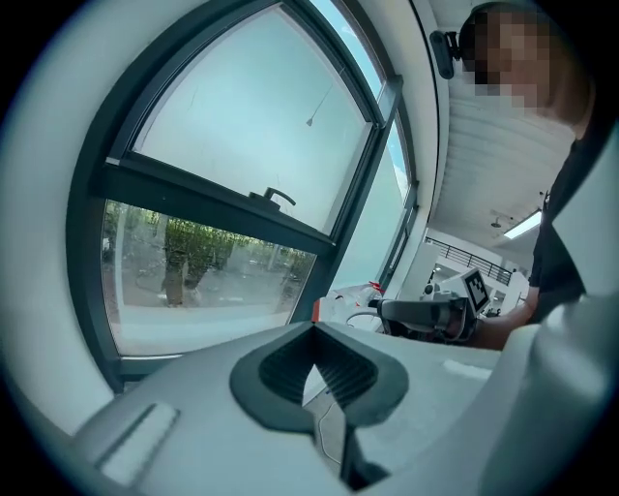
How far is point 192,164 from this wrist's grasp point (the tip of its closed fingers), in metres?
0.46

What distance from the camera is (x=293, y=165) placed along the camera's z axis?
50.9 cm

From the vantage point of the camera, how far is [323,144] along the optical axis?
1.867ft

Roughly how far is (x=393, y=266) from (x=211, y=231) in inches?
122.06

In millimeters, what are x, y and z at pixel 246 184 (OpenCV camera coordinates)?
(-212, -199, 413)

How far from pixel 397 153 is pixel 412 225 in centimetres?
206.8

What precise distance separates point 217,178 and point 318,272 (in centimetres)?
64.6

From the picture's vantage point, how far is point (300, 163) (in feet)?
1.73

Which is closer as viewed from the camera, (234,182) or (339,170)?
(234,182)

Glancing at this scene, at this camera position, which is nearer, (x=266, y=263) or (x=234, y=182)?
(x=234, y=182)

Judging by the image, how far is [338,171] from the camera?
706 millimetres

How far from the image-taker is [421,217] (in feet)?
8.91

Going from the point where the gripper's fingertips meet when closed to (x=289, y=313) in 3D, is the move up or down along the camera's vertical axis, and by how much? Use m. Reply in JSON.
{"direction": "down", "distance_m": 0.369}

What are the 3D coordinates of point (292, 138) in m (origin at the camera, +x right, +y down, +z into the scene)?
(-0.078, -0.404, 0.460)

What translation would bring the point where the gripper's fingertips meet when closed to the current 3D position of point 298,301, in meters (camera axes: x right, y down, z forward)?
(-0.103, 0.278, 0.751)

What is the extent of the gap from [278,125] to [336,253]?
24.52 inches

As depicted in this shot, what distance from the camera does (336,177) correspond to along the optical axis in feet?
2.32

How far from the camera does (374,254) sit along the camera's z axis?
5.415ft

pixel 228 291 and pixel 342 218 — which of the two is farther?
pixel 342 218

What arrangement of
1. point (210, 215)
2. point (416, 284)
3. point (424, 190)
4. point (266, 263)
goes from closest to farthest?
point (210, 215)
point (266, 263)
point (424, 190)
point (416, 284)

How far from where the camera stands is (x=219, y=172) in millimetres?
344

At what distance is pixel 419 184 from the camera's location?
2.06 meters

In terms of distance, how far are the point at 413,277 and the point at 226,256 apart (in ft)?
10.52

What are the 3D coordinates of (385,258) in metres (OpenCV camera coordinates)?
(1.116, 0.161, 2.144)

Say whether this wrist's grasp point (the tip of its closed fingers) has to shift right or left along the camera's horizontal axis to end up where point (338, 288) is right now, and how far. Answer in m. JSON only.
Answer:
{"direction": "right", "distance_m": 0.193}

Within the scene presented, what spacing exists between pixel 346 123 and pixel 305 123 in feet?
0.98

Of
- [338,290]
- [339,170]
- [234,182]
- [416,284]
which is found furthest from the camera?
[416,284]
